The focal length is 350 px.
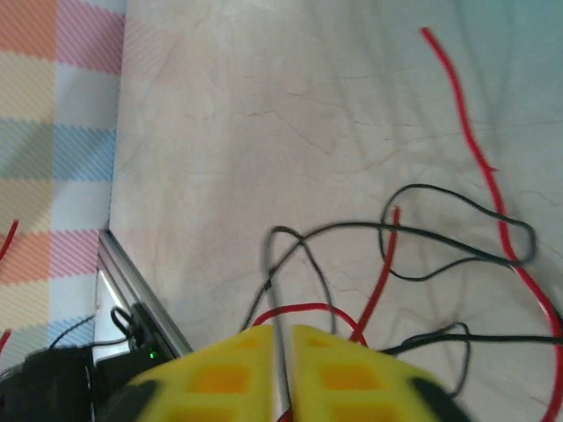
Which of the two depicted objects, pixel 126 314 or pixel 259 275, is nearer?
pixel 259 275

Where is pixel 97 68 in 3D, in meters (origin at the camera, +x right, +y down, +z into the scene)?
(-0.274, -0.220, 0.522)

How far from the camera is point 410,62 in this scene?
157 millimetres

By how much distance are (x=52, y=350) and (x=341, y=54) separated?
1.151 ft

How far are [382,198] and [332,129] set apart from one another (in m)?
0.050

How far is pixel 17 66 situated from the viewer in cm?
46.4

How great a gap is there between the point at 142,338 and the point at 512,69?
0.435 meters

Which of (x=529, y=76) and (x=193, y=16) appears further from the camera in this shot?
(x=193, y=16)

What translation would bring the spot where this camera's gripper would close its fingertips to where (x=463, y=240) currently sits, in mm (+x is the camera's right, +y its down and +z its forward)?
(75, -23, 49)

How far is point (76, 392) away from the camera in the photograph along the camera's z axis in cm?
29.8

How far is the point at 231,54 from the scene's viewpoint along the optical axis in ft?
0.887

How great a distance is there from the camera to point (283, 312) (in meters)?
0.229

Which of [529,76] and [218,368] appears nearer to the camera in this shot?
[218,368]

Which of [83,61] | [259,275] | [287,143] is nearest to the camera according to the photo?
[287,143]

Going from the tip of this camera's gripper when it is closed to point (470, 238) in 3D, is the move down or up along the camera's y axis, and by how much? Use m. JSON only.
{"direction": "up", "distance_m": 0.024}

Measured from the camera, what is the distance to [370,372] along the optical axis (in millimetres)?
67

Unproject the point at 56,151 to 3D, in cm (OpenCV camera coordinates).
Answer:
(-33.8, -9.3, 52.5)

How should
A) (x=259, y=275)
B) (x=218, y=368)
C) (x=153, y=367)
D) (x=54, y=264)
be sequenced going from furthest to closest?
(x=54, y=264) → (x=153, y=367) → (x=259, y=275) → (x=218, y=368)

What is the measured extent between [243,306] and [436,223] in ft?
0.541

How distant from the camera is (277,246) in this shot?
0.763 ft

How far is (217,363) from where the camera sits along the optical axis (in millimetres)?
72

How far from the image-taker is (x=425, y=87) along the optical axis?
152 millimetres

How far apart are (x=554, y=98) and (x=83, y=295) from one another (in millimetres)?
706

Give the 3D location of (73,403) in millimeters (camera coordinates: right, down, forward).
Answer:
(-174, 164, 292)

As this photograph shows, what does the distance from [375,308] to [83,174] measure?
0.542 metres

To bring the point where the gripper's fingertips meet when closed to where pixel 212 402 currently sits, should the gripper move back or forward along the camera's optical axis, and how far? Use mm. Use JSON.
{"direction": "back", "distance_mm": 34}

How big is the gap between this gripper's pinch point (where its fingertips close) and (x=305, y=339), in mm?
15
